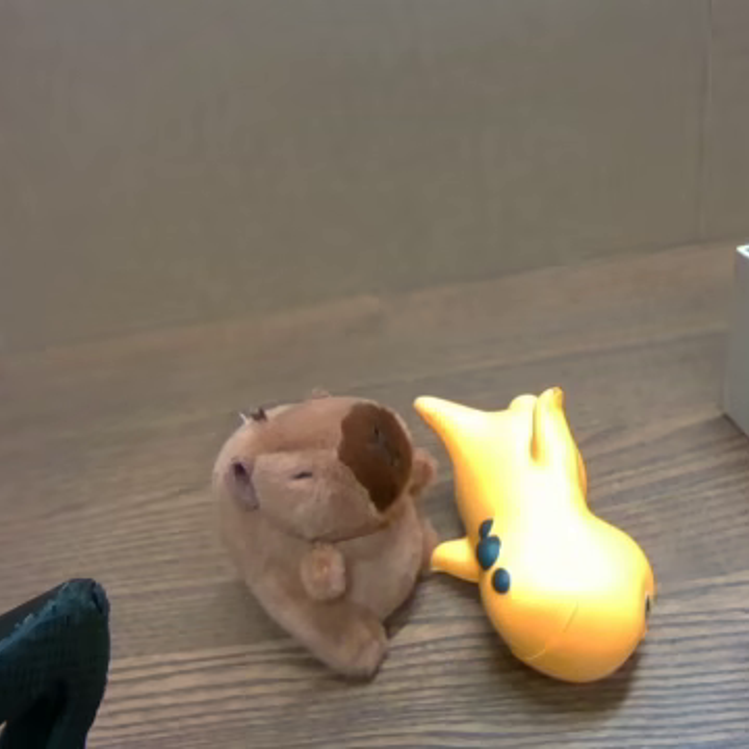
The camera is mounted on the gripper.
### Compared with 5.3 centimetres, is the brown plush animal at [323, 471] wider?
Yes

### For the yellow toy at [554, 562], the stationary target, which direction must the brown plush animal at [323, 471] be moved horizontally in the image?
right

